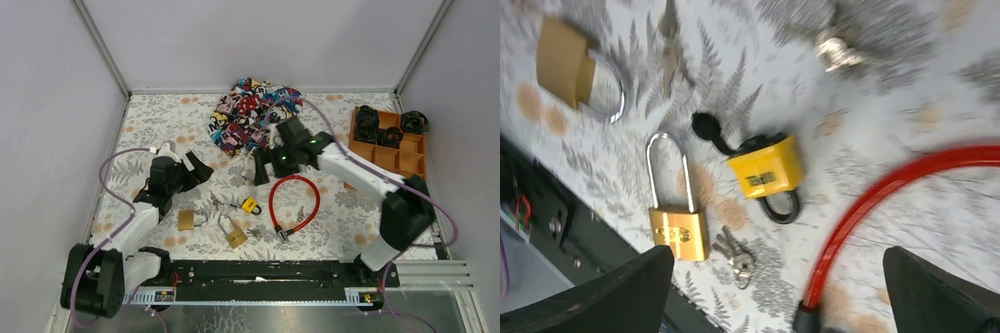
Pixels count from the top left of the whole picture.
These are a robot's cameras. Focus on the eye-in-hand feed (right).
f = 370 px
* **fingertip plane to the yellow padlock at (764, 174):** 10.1cm
* **gripper lateral delta to the yellow padlock at (764, 174):** 1.1cm left
